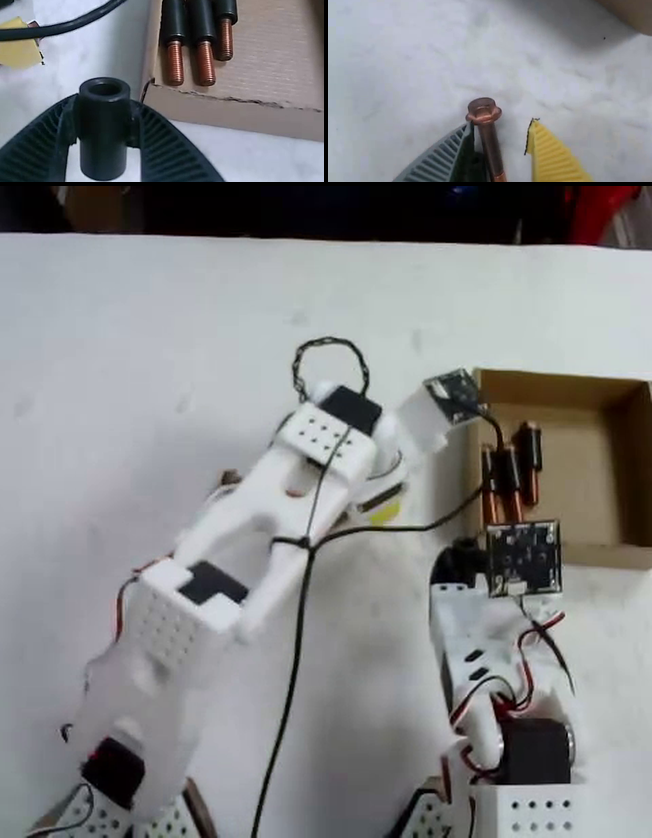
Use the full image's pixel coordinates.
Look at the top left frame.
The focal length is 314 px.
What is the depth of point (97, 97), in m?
0.115
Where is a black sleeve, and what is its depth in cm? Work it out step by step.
Location: (104, 131)
Opposite edges: (103, 77), (103, 181)
Span in the image = 181 − 77 = 104 px
Actual span ≈ 4.3 cm
Depth = focal length × actual span ÷ span in the image = 314 × 4.3 ÷ 104 = 13.0 cm
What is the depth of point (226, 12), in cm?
22.3
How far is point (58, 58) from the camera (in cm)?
22.4
